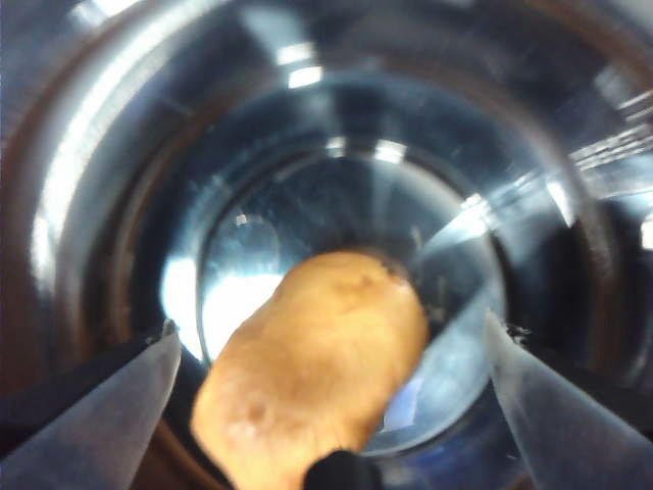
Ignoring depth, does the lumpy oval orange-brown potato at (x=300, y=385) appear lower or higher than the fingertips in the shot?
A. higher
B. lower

B. lower

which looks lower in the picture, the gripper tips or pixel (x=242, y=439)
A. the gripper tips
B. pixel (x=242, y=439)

B. pixel (x=242, y=439)

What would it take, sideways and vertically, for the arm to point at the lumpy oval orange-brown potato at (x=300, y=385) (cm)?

0.9 cm to the left; 1.0 cm down

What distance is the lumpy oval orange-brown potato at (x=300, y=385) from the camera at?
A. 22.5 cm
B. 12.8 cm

B. 12.8 cm

